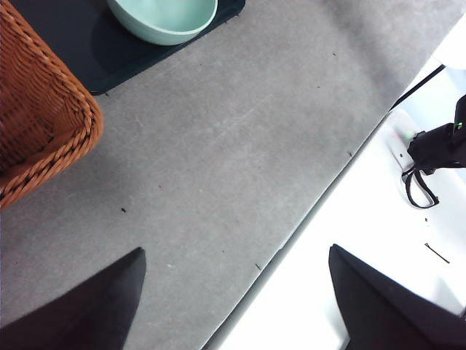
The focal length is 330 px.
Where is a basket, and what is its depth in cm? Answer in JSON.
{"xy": [51, 117], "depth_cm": 29.7}
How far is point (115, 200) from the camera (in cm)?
32.6
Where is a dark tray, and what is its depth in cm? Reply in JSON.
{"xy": [103, 54], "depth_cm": 35.3}
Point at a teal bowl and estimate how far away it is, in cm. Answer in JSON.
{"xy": [172, 21], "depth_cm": 39.3}
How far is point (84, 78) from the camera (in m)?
0.34
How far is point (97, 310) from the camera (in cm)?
8.8
